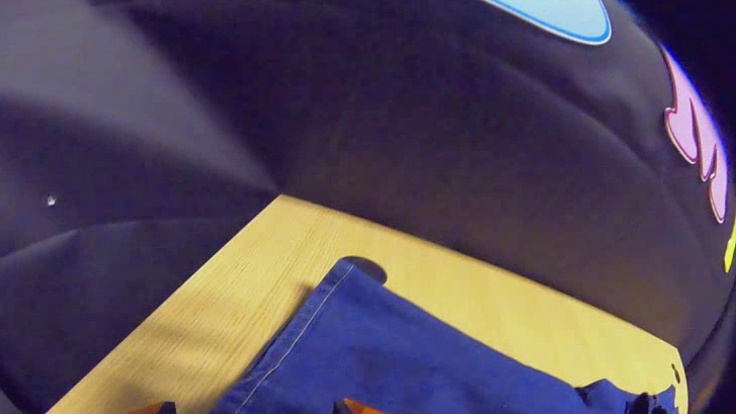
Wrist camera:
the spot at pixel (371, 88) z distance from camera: 33 centimetres
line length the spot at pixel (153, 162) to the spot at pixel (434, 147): 34 centimetres
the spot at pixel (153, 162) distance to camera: 34 centimetres
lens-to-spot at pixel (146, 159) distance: 33 centimetres
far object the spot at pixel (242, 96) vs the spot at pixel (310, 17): the spot at pixel (242, 96)
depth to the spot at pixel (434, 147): 36 centimetres
